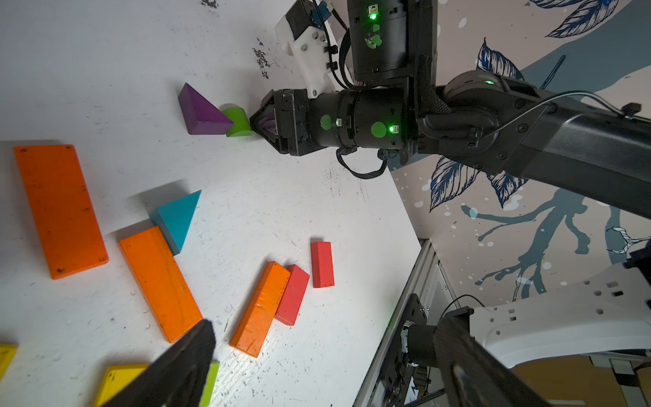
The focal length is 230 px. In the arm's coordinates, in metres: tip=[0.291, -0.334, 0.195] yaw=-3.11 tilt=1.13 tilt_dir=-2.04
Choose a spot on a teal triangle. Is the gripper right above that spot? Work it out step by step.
Teal triangle: at (173, 216)
Spot straight below the gripper: (184, 322)
Gap right in the picture ≈ -0.038 m
Gap up in the picture ≈ 0.077 m
Picture right, in the arm's axes = (cos(yaw), sin(yaw)) = (cos(-3.11), sin(-3.11)) = (-1.000, -0.032)
Picture up, in the arm's axes = (-sin(yaw), cos(yaw)) = (0.032, -1.000)
Move = gap right · picture right + gap up · picture up = -0.038 · (-1.000, -0.032) + 0.077 · (0.032, -1.000) = (0.040, -0.076) m
New position = tip + move = (0.291, -0.334) + (0.040, -0.076) = (0.331, -0.410) m
Length of the move = √(0.040² + (-0.076)²) = 0.086 m
Lined up (within 0.02 m)? 0.086 ≥ 0.02, so no
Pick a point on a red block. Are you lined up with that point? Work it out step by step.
Red block: at (297, 284)
Spot straight below the gripper: (184, 322)
Gap right in the picture ≈ 0.117 m
Gap up in the picture ≈ 0.038 m
Picture right, in the arm's axes = (cos(yaw), sin(yaw)) = (cos(-3.11), sin(-3.11)) = (-1.000, -0.032)
Picture up, in the arm's axes = (-sin(yaw), cos(yaw)) = (0.032, -1.000)
Move = gap right · picture right + gap up · picture up = 0.117 · (-1.000, -0.032) + 0.038 · (0.032, -1.000) = (-0.116, -0.042) m
New position = tip + move = (0.291, -0.334) + (-0.116, -0.042) = (0.175, -0.376) m
Length of the move = √((-0.116)² + (-0.042)²) = 0.123 m
Lined up (within 0.02 m)? 0.123 ≥ 0.02, so no
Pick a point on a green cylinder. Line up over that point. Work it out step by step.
Green cylinder: at (236, 113)
Spot straight below the gripper: (184, 322)
Gap right in the picture ≈ -0.001 m
Gap up in the picture ≈ 0.219 m
Picture right, in the arm's axes = (cos(yaw), sin(yaw)) = (cos(-3.11), sin(-3.11)) = (-1.000, -0.032)
Picture up, in the arm's axes = (-sin(yaw), cos(yaw)) = (0.032, -1.000)
Move = gap right · picture right + gap up · picture up = -0.001 · (-1.000, -0.032) + 0.219 · (0.032, -1.000) = (0.008, -0.219) m
New position = tip + move = (0.291, -0.334) + (0.008, -0.219) = (0.299, -0.553) m
Length of the move = √(0.008² + (-0.219)²) = 0.219 m
Lined up before moving (within 0.02 m)? 0.219 ≥ 0.02, so no
